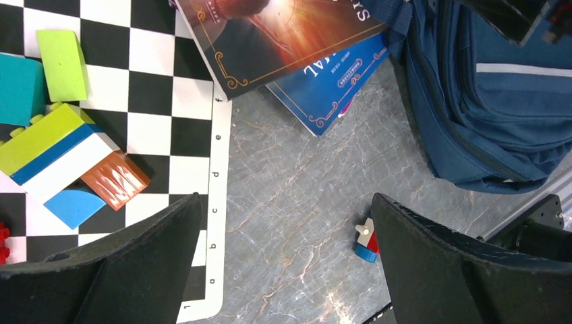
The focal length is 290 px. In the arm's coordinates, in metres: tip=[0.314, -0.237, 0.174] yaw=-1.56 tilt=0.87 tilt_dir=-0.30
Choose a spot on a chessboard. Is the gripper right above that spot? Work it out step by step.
Chessboard: at (154, 104)
Where the gripper would land: (234, 172)
Gap right in the picture ≈ -0.073 m
Gap up in the picture ≈ 0.067 m
Picture right, in the arm's axes = (cos(yaw), sin(yaw)) = (cos(-1.56), sin(-1.56)) = (0.011, -1.000)
Picture up, in the arm's axes = (-sin(yaw), cos(yaw)) = (1.000, 0.011)
Move = gap right × picture right + gap up × picture up = -0.073 × (0.011, -1.000) + 0.067 × (1.000, 0.011) = (0.066, 0.074) m
New position = tip + move = (0.314, -0.237) + (0.066, 0.074) = (0.380, -0.163) m
Distance to move = √(0.066² + 0.074²) = 0.099 m
Lined up (within 0.02 m)? 0.099 ≥ 0.02, so no
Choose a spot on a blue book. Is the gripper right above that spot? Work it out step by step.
Blue book: at (316, 91)
Where the gripper would land: (234, 172)
Gap right in the picture ≈ 0.076 m
Gap up in the picture ≈ 0.080 m
Picture right, in the arm's axes = (cos(yaw), sin(yaw)) = (cos(-1.56), sin(-1.56)) = (0.011, -1.000)
Picture up, in the arm's axes = (-sin(yaw), cos(yaw)) = (1.000, 0.011)
Move = gap right × picture right + gap up × picture up = 0.076 × (0.011, -1.000) + 0.080 × (1.000, 0.011) = (0.081, -0.075) m
New position = tip + move = (0.314, -0.237) + (0.081, -0.075) = (0.395, -0.312) m
Distance to move = √(0.081² + (-0.075)²) = 0.110 m
Lined up (within 0.02 m)? 0.110 ≥ 0.02, so no
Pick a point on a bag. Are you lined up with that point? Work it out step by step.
Bag: at (491, 86)
Where the gripper would land: (234, 172)
Gap right in the picture ≈ 0.269 m
Gap up in the picture ≈ 0.090 m
Picture right, in the arm's axes = (cos(yaw), sin(yaw)) = (cos(-1.56), sin(-1.56)) = (0.011, -1.000)
Picture up, in the arm's axes = (-sin(yaw), cos(yaw)) = (1.000, 0.011)
Move = gap right × picture right + gap up × picture up = 0.269 × (0.011, -1.000) + 0.090 × (1.000, 0.011) = (0.093, -0.268) m
New position = tip + move = (0.314, -0.237) + (0.093, -0.268) = (0.407, -0.505) m
Distance to move = √(0.093² + (-0.268)²) = 0.284 m
Lined up (within 0.02 m)? 0.284 ≥ 0.02, so no
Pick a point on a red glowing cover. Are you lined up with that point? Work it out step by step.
Red glowing cover: at (261, 37)
Where the gripper would land: (234, 172)
Gap right in the picture ≈ 0.017 m
Gap up in the picture ≈ 0.120 m
Picture right, in the arm's axes = (cos(yaw), sin(yaw)) = (cos(-1.56), sin(-1.56)) = (0.011, -1.000)
Picture up, in the arm's axes = (-sin(yaw), cos(yaw)) = (1.000, 0.011)
Move = gap right × picture right + gap up × picture up = 0.017 × (0.011, -1.000) + 0.120 × (1.000, 0.011) = (0.120, -0.016) m
New position = tip + move = (0.314, -0.237) + (0.120, -0.016) = (0.434, -0.253) m
Distance to move = √(0.120² + (-0.016)²) = 0.121 m
Lined up (within 0.02 m)? 0.121 ≥ 0.02, so no
